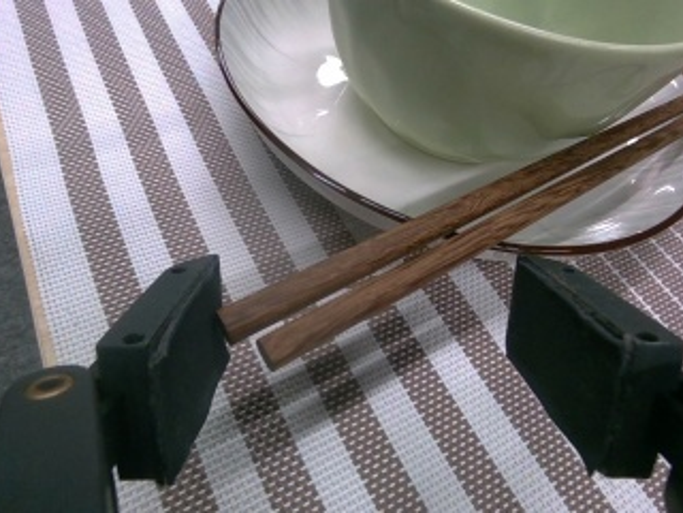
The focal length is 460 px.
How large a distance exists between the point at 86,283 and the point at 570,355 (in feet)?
0.413

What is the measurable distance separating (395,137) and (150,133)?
91mm

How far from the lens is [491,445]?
12.8 cm

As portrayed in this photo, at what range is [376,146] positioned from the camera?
0.171 meters

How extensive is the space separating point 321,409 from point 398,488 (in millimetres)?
27

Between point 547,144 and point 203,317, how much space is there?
10.7 cm

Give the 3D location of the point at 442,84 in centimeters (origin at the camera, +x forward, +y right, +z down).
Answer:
(12.2, 2.7, -4.5)

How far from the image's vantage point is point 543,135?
0.411 ft

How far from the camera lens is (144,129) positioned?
0.168 m

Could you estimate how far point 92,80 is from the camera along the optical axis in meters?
0.177

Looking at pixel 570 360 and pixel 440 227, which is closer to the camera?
pixel 570 360

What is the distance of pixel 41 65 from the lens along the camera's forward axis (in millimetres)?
177

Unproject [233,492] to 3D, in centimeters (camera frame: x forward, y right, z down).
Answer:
(11.1, -2.6, 5.7)

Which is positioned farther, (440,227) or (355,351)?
(355,351)

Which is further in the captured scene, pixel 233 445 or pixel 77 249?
pixel 77 249

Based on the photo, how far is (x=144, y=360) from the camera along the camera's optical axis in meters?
0.062

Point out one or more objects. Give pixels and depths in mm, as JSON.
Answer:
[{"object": "white saucer", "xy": [297, 118], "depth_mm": 171}, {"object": "pale green bowl", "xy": [511, 73], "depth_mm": 112}, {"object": "striped placemat", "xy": [84, 161], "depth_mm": 156}]

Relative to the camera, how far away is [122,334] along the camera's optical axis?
6.5 cm
